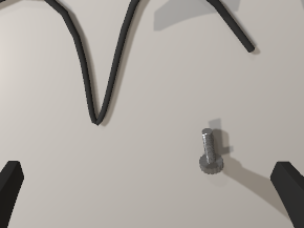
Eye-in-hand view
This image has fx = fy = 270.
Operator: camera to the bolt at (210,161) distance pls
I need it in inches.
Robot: 8.8
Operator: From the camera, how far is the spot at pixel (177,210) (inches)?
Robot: 10.9
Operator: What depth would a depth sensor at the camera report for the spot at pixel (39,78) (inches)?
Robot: 7.2
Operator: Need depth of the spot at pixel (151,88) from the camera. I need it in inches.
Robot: 7.8
